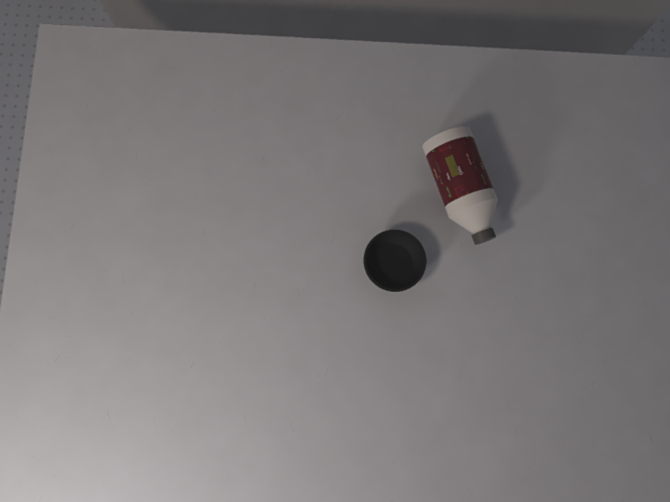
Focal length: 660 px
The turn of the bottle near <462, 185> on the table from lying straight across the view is 71 degrees.
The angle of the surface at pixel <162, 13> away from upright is 0 degrees.
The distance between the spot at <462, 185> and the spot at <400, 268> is 139 millimetres.
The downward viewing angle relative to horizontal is 79 degrees.
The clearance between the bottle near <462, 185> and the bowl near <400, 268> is 53 millimetres.
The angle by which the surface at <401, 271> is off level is 0 degrees.
